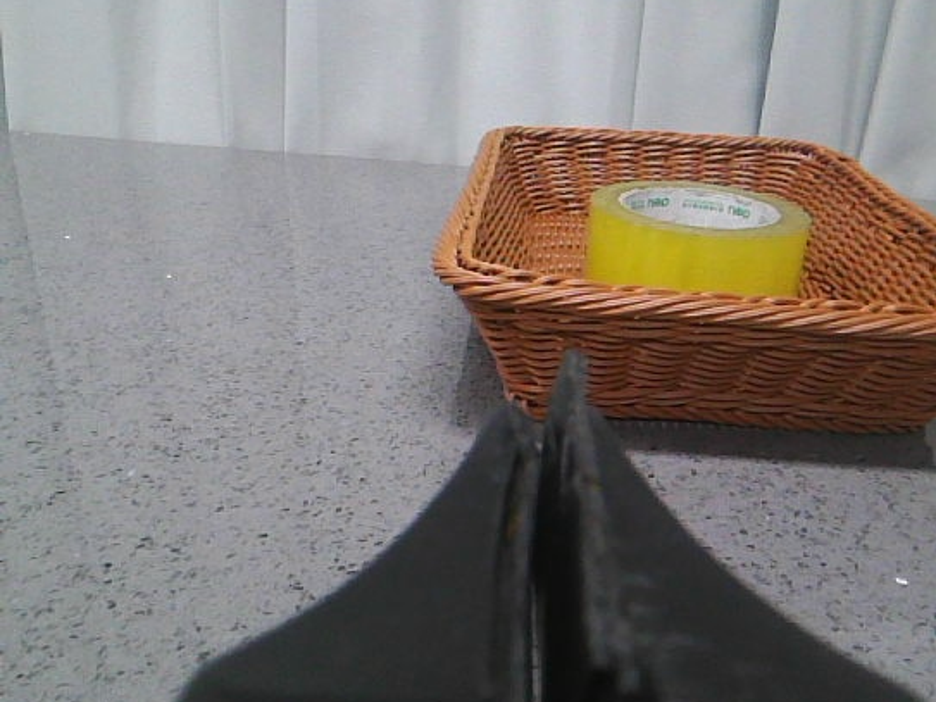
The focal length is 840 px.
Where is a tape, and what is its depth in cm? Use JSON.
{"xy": [698, 237], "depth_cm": 38.2}
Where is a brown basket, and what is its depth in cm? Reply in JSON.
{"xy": [742, 354], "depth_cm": 31.2}
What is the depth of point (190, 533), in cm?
26.1
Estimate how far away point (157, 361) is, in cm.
36.8
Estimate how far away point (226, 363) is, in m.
0.371
